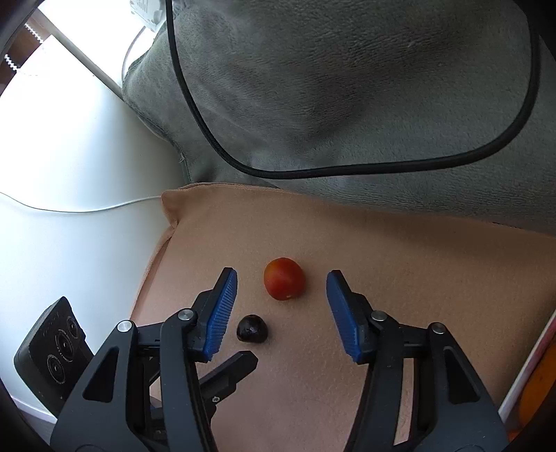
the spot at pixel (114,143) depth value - 0.208 metres
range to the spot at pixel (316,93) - 0.087 metres
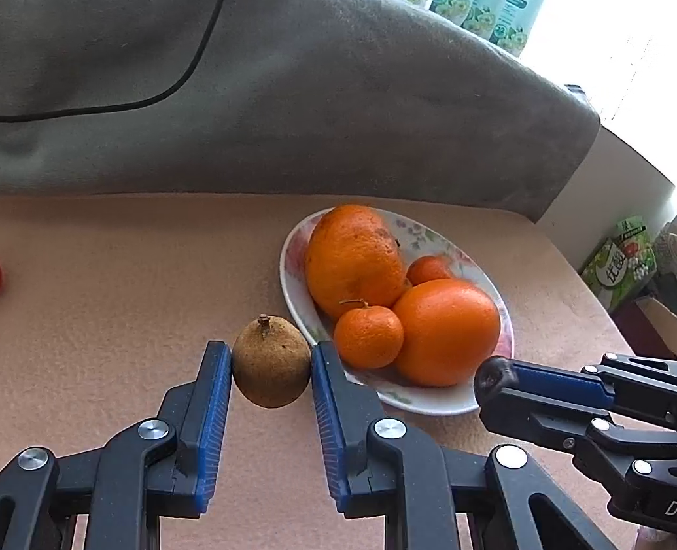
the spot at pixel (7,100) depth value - 0.165 metres
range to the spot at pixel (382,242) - 0.231 metres
